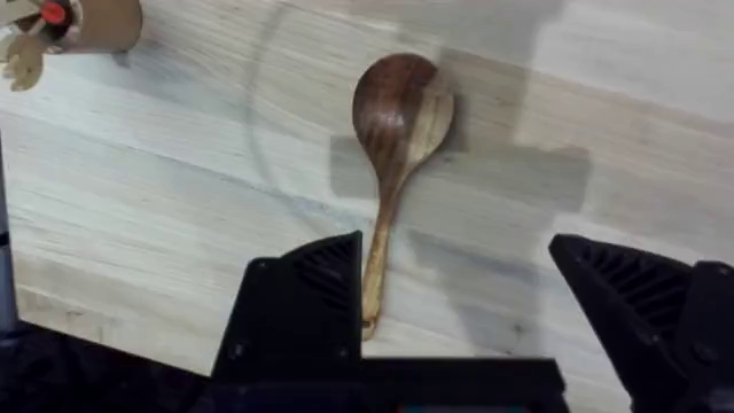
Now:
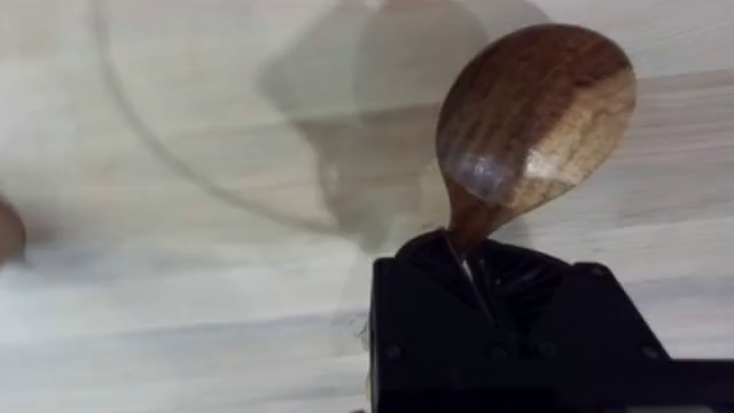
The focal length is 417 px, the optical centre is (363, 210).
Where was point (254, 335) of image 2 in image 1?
[271, 207]
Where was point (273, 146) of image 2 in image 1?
[371, 43]
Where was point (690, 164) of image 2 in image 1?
[673, 193]
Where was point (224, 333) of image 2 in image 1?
[248, 194]
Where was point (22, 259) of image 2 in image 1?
[124, 55]
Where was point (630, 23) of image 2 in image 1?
[666, 56]
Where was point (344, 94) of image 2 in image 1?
[443, 24]
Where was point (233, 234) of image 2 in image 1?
[303, 105]
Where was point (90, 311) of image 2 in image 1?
[151, 127]
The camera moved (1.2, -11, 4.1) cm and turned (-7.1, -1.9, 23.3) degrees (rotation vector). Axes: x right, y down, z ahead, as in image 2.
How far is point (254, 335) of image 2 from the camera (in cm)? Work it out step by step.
Same point in image 1: (271, 207)
Lens distortion: small
Without the rotation = (271, 207) rotated by (7.1, 1.9, -23.3) degrees = (281, 191)
Shift in y = 191 - 335 = -144 px
Pixels from centre = 191 - 210 = -19 px
Depth = (focal length * move down - pixels from centre * move ahead) / shift = (417 * (-11) - (-19) * 4.1) / (-144) = (-4587 - (-77.9)) / (-144) = -4509.1 / (-144) = 31.3 cm
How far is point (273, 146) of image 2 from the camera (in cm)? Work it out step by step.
Same point in image 1: (371, 43)
Lens distortion: small
Without the rotation = (371, 43) rotated by (7.1, 1.9, -23.3) degrees = (304, -10)
Shift in y = -10 - 146 = -156 px
Pixels from centre = -10 - 210 = -220 px
Depth = (focal length * move down - pixels from centre * move ahead) / shift = (417 * (-11) - (-220) * 4.1) / (-156) = (-4587 - (-902)) / (-156) = -3685 / (-156) = 23.6 cm
